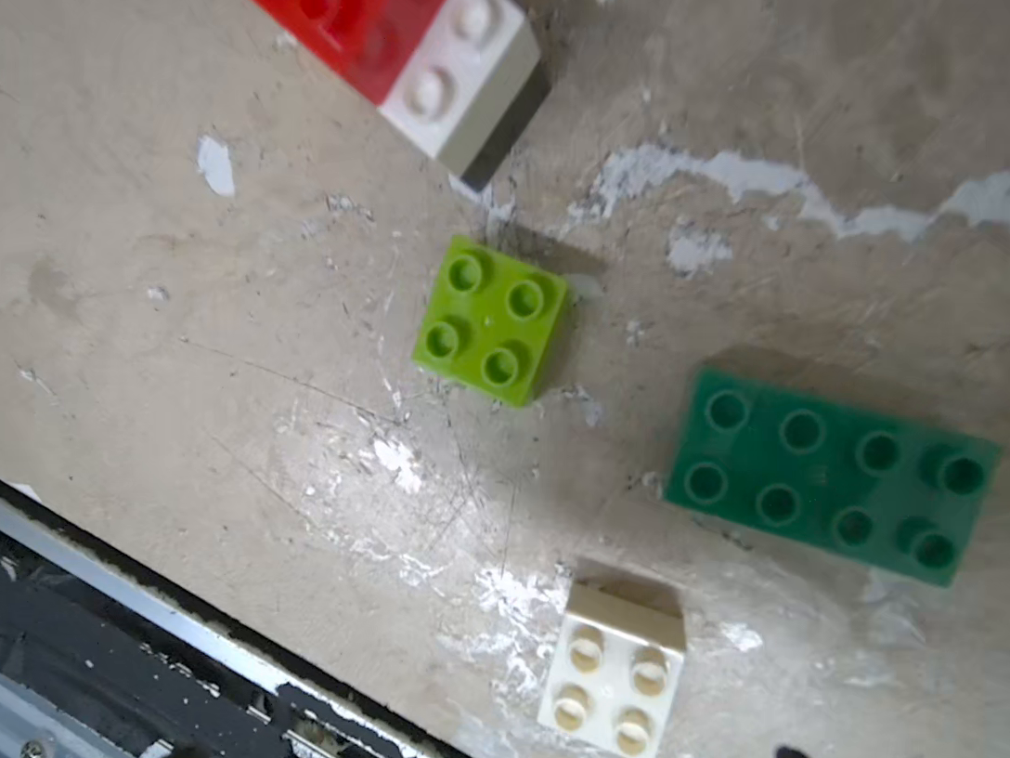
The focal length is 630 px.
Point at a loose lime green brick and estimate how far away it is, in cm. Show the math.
Location: (496, 320)
Edges: (430, 298), (549, 346)
Size in pixels = √((549 − 430)² + (346 − 298)²) = 128 px
Physical size ≈ 3.2 cm
Distance = focal length × physical size / size in pixels = 630 × 3.2 / 128 = 15.8 cm
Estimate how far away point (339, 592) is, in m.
0.20
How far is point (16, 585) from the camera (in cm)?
23.2
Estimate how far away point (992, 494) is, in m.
0.15
